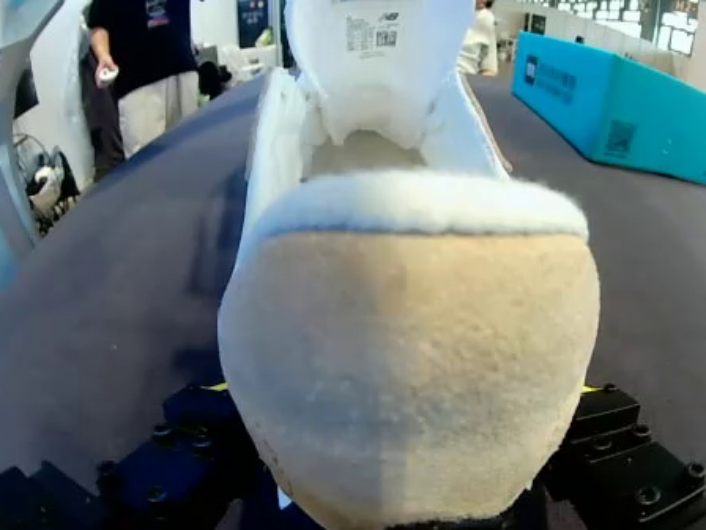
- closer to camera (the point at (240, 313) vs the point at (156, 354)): the point at (240, 313)
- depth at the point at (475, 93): 0.542 meters
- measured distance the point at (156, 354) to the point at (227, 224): 0.120 meters
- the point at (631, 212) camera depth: 0.231 meters
